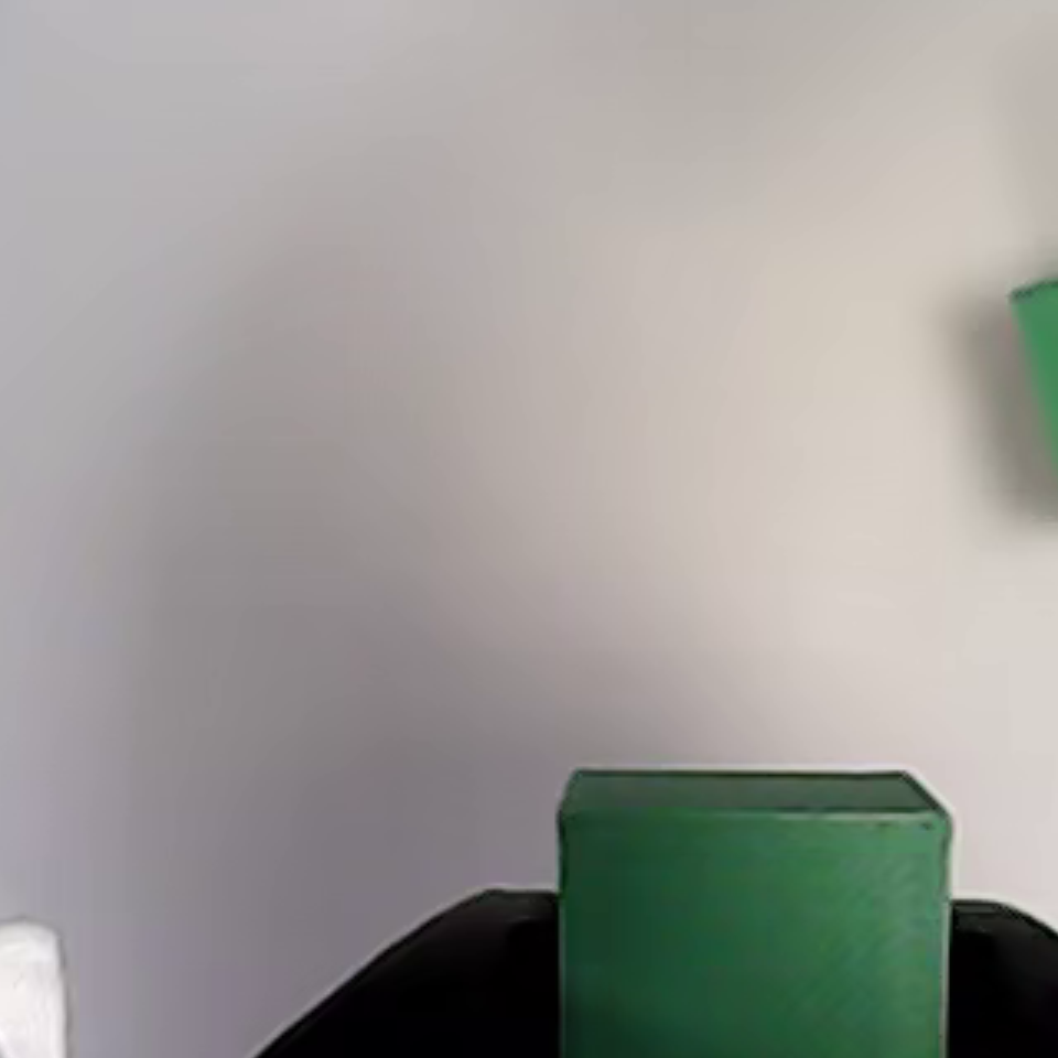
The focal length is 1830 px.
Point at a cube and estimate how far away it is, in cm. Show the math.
Position in the image: (758, 924)
Opposite edges: (565, 980), (945, 984)
Size in the image = √((945 − 565)² + (984 − 980)²) = 380 px
True size ≈ 2.2 cm
Distance from the camera = focal length × true size / size in the image = 1830 × 2.2 / 380 = 10.6 cm
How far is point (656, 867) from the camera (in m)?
0.104
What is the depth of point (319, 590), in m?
0.183
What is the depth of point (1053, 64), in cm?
15.8
